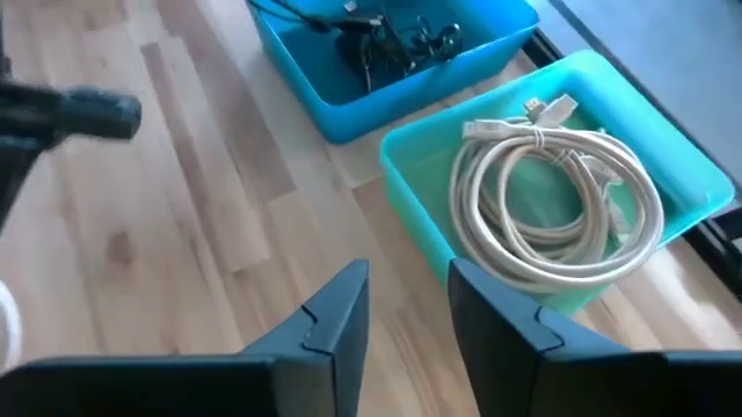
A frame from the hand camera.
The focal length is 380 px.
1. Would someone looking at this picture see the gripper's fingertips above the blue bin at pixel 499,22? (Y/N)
N
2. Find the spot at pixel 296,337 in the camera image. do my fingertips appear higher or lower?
higher
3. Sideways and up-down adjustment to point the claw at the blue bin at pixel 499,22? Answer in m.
right 0.125, then up 0.105
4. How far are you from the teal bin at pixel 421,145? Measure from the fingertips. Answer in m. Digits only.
0.245
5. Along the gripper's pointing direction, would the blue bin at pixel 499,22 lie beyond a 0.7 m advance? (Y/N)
N
